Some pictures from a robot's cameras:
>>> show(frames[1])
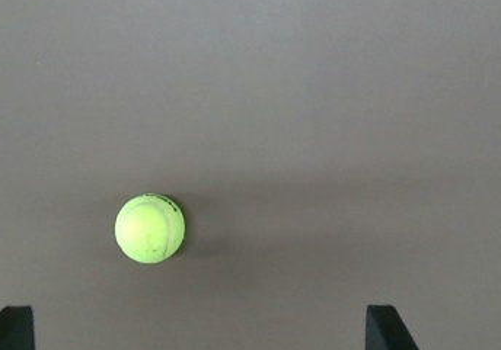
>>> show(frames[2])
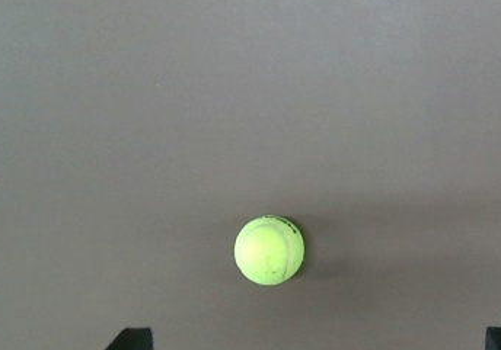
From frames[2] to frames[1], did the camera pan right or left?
Right
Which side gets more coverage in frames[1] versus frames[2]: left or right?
Right
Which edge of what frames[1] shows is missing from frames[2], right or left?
Right
